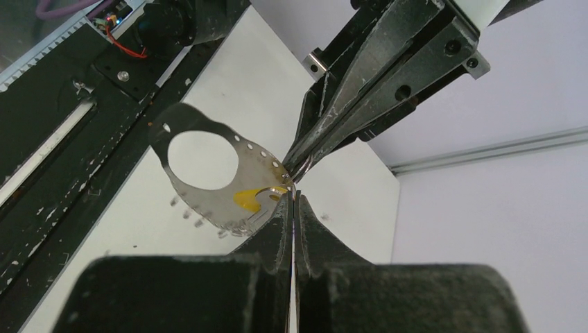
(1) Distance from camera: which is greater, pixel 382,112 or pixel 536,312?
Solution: pixel 536,312
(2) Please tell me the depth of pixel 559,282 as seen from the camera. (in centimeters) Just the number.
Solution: 58.9
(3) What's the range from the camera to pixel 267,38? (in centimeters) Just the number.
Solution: 64.6
